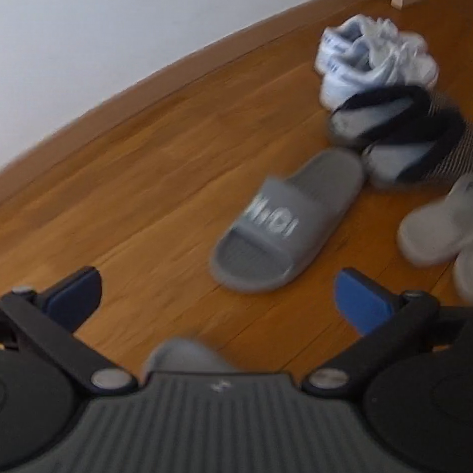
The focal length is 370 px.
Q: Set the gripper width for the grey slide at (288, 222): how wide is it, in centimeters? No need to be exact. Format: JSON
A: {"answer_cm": 11}
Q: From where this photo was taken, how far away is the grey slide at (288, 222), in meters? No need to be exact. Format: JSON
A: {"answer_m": 0.44}
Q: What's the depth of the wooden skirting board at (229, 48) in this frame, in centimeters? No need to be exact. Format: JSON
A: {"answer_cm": 74}
